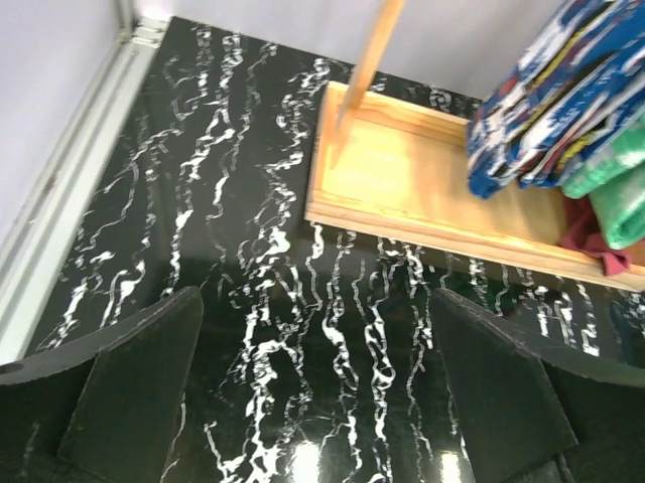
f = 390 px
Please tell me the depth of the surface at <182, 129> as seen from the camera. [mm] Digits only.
566
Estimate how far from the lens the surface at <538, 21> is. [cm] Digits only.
65
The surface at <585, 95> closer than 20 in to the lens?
Yes
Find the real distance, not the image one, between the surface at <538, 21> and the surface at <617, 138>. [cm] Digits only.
32
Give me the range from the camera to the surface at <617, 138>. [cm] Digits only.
45
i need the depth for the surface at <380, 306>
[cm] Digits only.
51
